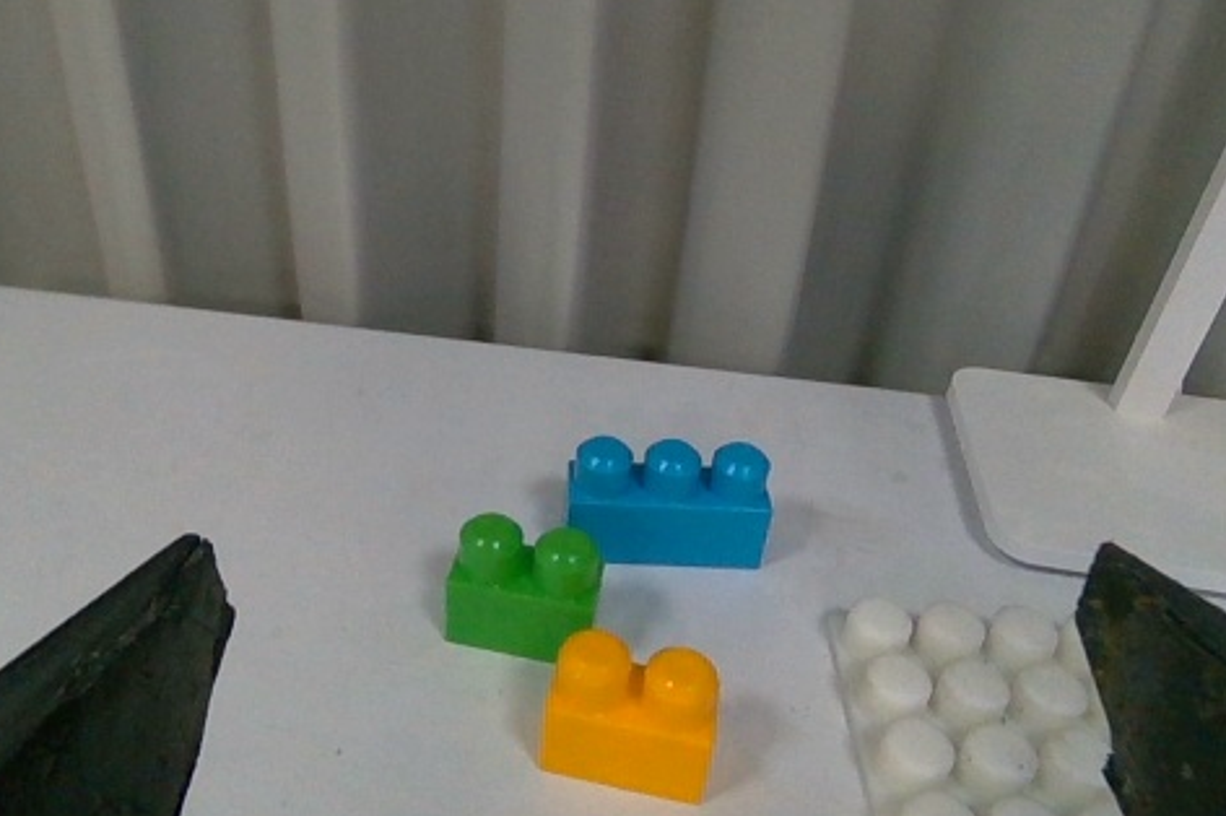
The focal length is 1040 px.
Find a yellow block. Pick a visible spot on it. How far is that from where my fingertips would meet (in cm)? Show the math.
Where the fingertips would meet: at (647, 569), depth: about 10.2 cm
Yellow block: at (632, 715), depth: about 38.7 cm
Ahead = object depth - fingertip depth = 38.7 - 10.2 = 28.5 cm
Right of the fingertips: about 2.3 cm
Down from the fingertips: about 10.7 cm
Distance = sqrt(ahead^2 + right^2 + down^2) = sqrt(28.5^2 + 2.3^2 + 10.7^2) = 30.5 cm
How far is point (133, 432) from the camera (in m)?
0.581
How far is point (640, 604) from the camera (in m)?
0.488
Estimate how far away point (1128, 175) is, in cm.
63.3
